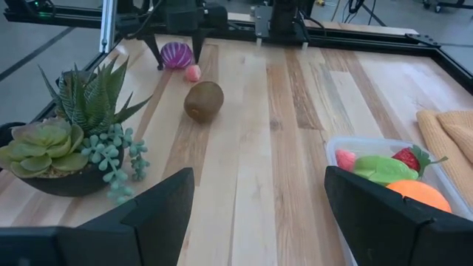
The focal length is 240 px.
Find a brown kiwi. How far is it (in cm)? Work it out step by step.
Position in the image: (204, 98)
Edges: (193, 118), (214, 83)
Size in the image = sqrt((214 - 193)^2 + (118 - 83)^2) = 41 px
Physical size: about 6.2 cm
Depth = focal length * physical size / size in the image = 240 * 6.2 / 41 = 36.3 cm
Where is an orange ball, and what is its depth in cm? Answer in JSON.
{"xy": [414, 189], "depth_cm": 20.2}
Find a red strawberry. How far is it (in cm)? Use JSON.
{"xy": [412, 156], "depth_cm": 25.9}
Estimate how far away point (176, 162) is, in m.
0.302
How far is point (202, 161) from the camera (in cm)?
30.6
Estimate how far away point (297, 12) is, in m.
0.548
